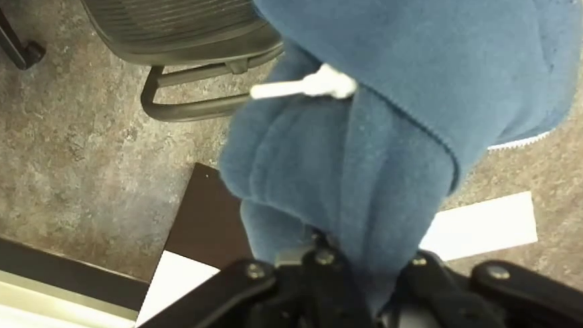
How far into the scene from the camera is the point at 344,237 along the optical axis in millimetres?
136

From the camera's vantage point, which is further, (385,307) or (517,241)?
(517,241)

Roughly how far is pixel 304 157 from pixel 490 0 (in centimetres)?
6.3

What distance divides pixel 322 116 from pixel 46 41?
4.956ft

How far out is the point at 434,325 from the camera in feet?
0.33

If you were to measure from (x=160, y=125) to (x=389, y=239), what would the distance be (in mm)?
1510

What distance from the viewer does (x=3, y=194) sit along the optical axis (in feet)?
5.68

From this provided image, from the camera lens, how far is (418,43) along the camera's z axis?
0.427ft

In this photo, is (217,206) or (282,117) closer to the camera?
(282,117)

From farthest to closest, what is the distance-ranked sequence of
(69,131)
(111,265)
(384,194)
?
(111,265) > (69,131) > (384,194)

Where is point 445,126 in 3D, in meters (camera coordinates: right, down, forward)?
(0.039, -0.010, 0.129)

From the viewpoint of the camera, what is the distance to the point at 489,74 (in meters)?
0.13

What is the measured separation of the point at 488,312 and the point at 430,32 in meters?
0.07

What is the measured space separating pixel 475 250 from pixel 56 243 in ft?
5.10

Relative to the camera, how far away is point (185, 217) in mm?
1394

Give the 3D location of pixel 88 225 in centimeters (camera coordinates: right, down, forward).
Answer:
(-77.2, 23.5, 179.7)

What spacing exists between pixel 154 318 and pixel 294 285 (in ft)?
0.12

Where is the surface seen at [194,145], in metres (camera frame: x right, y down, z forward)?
(-0.323, -0.061, 1.605)

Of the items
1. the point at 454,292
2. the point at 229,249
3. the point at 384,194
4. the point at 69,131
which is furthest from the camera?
the point at 69,131

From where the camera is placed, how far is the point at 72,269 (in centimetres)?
185.3

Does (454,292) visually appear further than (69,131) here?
No

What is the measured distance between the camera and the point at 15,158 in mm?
1647

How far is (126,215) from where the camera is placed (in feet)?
5.80
